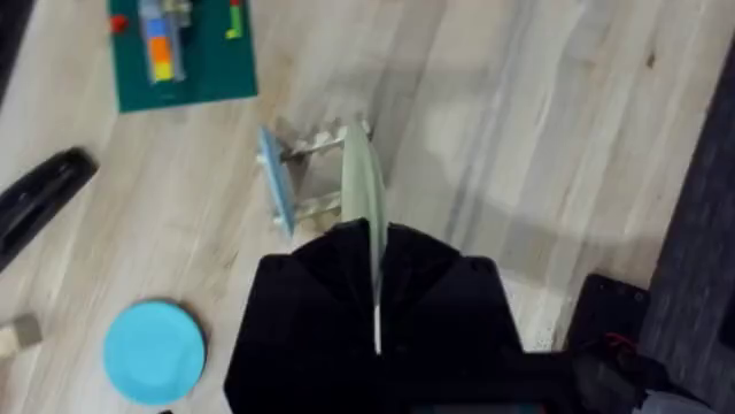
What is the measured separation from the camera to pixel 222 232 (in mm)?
477

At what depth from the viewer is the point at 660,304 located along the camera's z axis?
126.2 cm

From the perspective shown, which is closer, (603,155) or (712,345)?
(603,155)

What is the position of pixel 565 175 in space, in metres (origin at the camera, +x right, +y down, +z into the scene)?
(0.215, -0.029, 0.467)

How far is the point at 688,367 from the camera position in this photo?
1.264 metres

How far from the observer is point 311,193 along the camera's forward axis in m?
0.475

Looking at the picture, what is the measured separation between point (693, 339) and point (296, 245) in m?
1.365

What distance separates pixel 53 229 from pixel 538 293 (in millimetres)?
556

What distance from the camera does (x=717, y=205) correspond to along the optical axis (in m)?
1.272

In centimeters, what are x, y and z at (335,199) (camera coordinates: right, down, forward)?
(-4.0, -0.2, 45.9)

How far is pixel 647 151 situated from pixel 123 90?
0.593m

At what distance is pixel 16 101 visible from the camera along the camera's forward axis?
48.5 cm

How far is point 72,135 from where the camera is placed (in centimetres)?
48.2

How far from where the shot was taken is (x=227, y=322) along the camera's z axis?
18.77 inches

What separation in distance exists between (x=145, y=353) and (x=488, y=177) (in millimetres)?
435

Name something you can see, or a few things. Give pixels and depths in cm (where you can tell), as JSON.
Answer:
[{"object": "dish rack", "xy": [316, 207], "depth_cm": 45.4}, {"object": "cream plate", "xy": [358, 189]}, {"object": "pale blue plate", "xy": [272, 182], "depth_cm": 36.0}]

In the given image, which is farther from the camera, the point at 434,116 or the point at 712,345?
the point at 712,345
